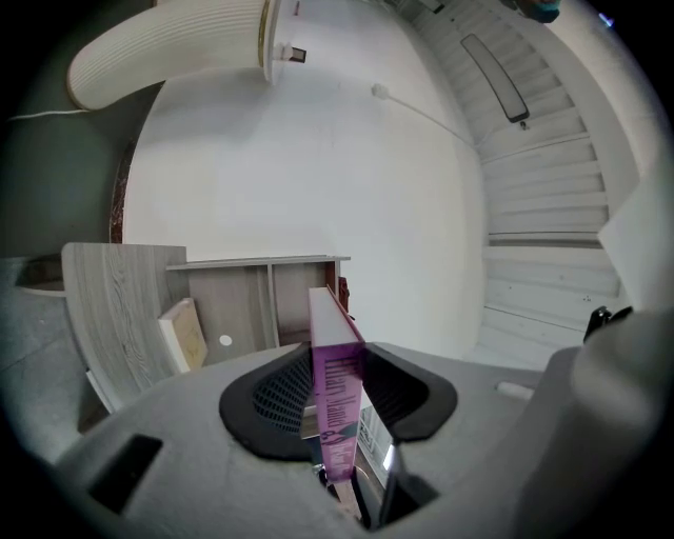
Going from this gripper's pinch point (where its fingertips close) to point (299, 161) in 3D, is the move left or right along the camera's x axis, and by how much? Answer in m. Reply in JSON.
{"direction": "left", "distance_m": 0.140}

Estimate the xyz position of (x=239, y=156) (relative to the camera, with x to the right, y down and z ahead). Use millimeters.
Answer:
(-321, -365, 410)

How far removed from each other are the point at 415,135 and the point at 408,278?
0.782 metres

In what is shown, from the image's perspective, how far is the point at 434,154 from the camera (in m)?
0.723

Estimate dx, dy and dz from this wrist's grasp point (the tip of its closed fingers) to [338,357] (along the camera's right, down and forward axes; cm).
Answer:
(-0.7, 0.7, -1.2)

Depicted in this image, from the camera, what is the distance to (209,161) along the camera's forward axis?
37.4cm

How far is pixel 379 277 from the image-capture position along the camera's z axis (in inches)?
24.58

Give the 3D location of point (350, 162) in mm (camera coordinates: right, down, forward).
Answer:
(49, -408, 552)

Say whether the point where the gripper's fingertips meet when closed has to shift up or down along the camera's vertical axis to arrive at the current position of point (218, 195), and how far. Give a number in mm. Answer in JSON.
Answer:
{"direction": "up", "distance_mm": 279}

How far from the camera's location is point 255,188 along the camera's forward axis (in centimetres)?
44.3

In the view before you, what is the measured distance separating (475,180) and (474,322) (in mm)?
1097

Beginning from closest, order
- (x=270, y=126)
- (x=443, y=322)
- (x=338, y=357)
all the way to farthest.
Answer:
(x=338, y=357) → (x=270, y=126) → (x=443, y=322)

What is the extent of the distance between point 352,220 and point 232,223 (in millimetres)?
405

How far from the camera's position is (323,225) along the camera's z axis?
0.534 m

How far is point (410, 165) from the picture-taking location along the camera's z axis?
2.157ft

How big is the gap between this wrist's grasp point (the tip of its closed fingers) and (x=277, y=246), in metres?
0.439

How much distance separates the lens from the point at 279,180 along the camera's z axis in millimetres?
469

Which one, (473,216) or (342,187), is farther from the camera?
(473,216)

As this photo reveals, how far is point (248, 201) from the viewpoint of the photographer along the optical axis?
43.9cm

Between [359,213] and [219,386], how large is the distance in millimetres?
601

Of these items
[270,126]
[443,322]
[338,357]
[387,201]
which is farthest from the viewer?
[443,322]

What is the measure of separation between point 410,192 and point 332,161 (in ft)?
1.255

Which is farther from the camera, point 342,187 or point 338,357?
point 342,187

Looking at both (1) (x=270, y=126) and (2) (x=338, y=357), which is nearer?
(2) (x=338, y=357)

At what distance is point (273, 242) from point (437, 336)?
97.5 cm

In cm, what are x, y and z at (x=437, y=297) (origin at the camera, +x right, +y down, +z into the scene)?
(53.5, 16.2, 76.3)

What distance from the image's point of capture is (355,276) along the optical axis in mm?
589
